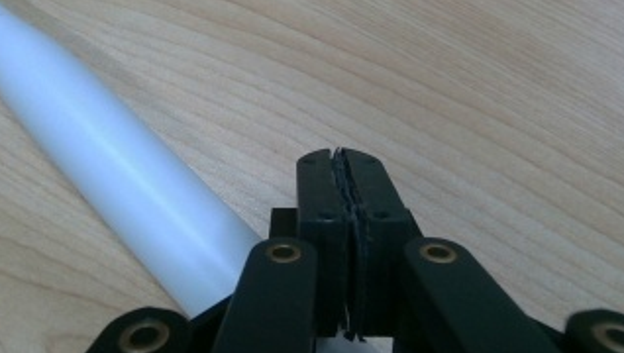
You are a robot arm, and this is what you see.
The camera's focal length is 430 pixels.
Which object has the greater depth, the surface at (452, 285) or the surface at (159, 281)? the surface at (159, 281)
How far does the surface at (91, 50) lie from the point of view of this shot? 140 mm
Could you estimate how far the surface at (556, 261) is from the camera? 126 mm
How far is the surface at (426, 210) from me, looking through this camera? 128 mm
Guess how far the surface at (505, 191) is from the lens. 132 mm
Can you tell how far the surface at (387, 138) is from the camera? 136 mm
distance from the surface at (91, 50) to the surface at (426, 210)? 122 mm
